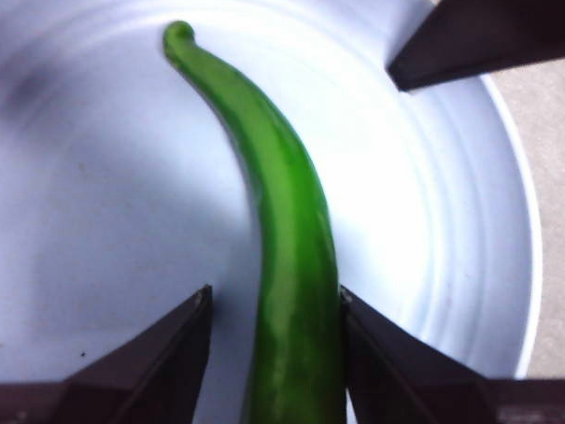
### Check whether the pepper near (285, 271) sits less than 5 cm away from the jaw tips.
Yes.

